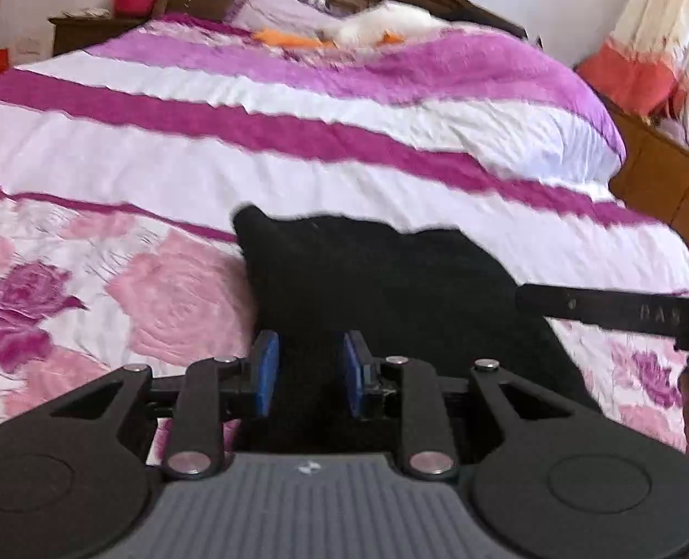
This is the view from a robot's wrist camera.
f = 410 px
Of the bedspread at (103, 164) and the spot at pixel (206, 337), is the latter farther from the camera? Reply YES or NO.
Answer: NO
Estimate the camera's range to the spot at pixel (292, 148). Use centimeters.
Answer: Estimated at 54.1 cm.
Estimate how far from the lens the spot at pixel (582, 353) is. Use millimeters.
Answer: Its depth is about 350 mm.
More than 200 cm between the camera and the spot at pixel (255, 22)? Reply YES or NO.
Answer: NO
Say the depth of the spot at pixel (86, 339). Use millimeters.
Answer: Depth: 199 mm.
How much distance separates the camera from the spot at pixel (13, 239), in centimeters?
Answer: I'd say 23.9 cm.
